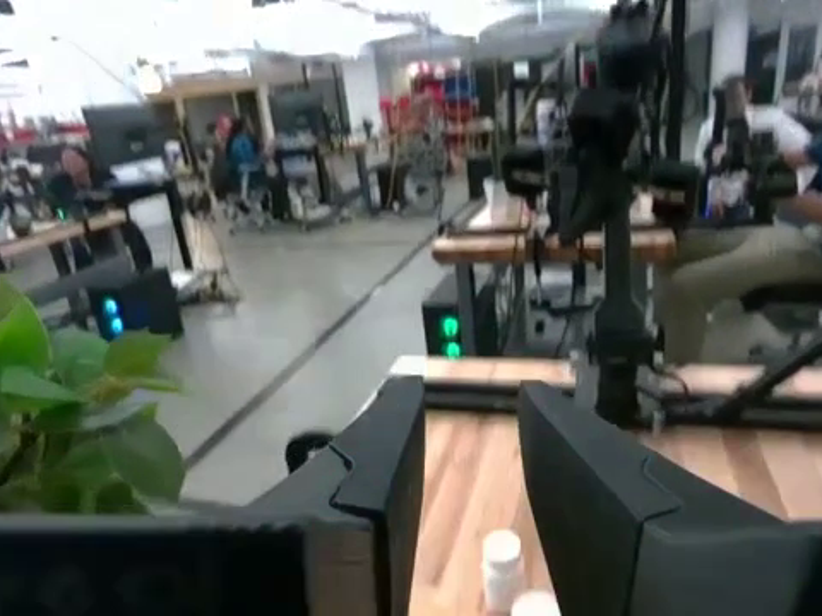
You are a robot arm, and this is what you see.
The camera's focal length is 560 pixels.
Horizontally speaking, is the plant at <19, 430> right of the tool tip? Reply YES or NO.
NO
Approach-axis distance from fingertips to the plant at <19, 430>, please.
7.3 cm along the approach axis.
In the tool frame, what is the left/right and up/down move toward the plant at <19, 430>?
It's 15.7 cm left and 5.1 cm down.
